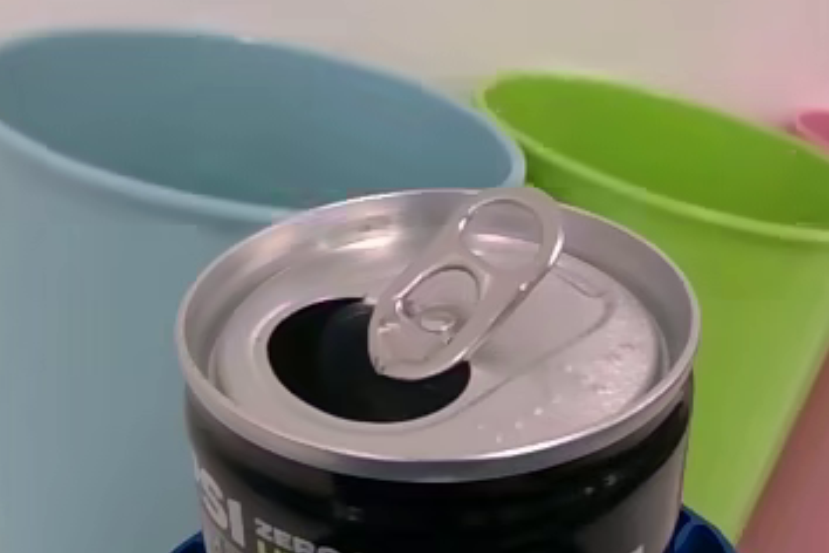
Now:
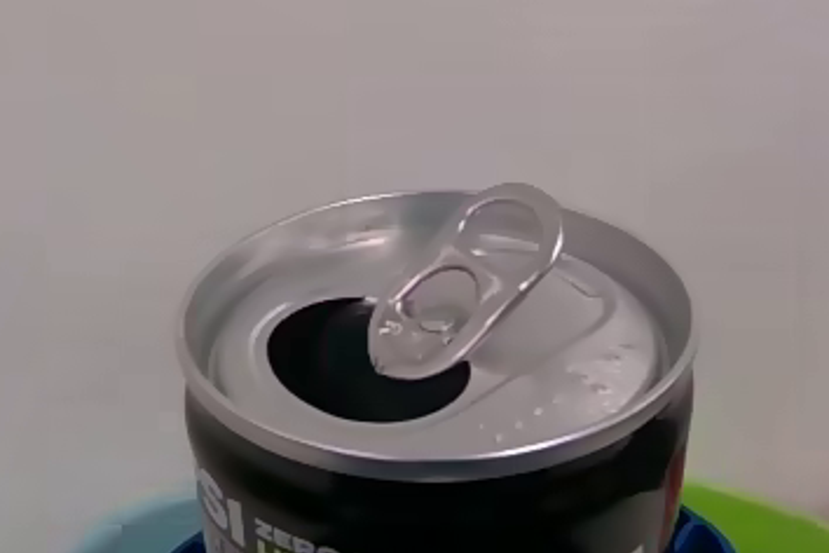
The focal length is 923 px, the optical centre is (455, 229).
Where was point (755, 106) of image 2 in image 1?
out of view
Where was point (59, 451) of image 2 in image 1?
out of view
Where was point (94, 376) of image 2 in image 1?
out of view
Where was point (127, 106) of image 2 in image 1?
out of view
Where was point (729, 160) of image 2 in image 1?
out of view
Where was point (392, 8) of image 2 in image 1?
out of view
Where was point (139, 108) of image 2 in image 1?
out of view
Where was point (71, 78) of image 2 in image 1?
out of view
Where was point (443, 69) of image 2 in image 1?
out of view
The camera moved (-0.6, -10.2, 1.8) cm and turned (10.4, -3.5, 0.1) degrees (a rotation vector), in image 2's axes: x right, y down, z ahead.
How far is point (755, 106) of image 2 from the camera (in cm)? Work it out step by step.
In image 1: out of view, so can't triangulate
Estimated depth ~ 36.2 cm
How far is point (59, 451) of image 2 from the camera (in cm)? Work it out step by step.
In image 1: out of view, so can't triangulate
Estimated depth ~ 30.8 cm
